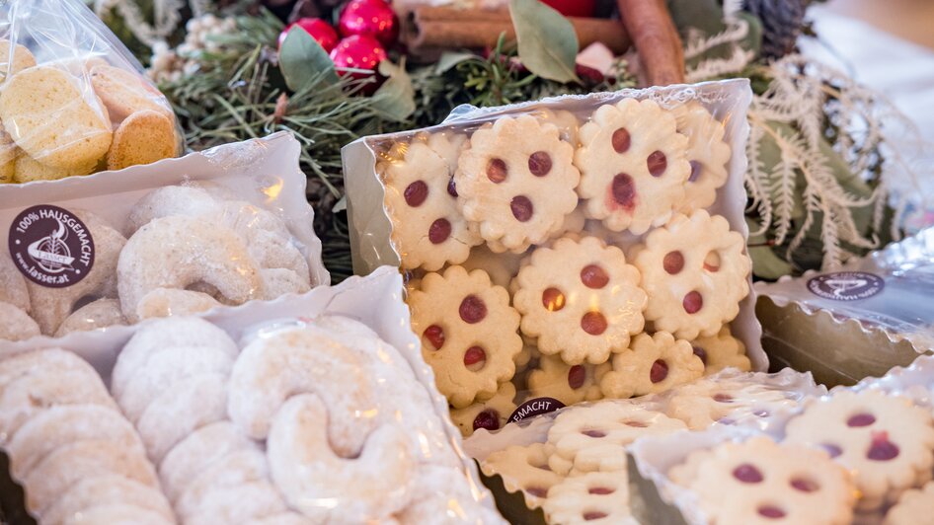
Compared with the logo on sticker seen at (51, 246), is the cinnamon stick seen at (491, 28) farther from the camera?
yes

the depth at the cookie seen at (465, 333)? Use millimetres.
around 461 millimetres

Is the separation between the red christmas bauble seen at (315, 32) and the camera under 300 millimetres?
no

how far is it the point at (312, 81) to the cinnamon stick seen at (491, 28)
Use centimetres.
around 10.1 centimetres

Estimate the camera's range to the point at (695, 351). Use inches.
around 19.4 inches

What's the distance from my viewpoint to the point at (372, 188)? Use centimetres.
around 45.7 centimetres

